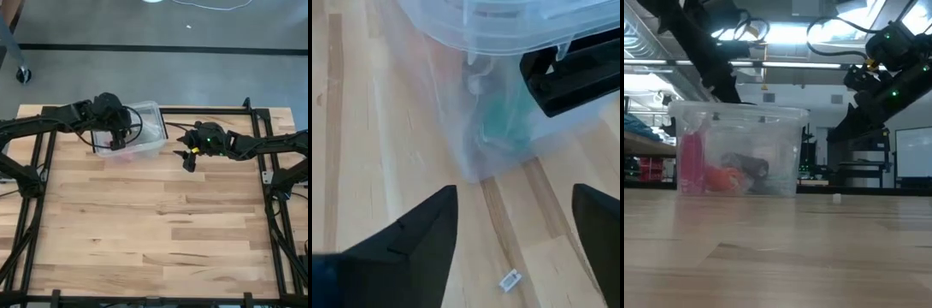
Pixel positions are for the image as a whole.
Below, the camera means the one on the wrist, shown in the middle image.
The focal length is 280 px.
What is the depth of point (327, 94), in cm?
27.1
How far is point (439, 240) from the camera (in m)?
0.084
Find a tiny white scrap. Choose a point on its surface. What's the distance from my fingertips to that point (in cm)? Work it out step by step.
Where the fingertips would meet: at (515, 201), depth ≈ 10.9 cm
Tiny white scrap: at (509, 280), depth ≈ 19.2 cm
Forward = object depth - fingertip depth = 19.2 - 10.9 = 8.3 cm
Right of the fingertips ≈ 0.3 cm
Down from the fingertips ≈ 6.9 cm
Straight-line distance = √(forward² + right² + down²) = √(8.3² + 0.3² + 6.9²) = 10.8 cm
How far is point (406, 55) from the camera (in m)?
0.313
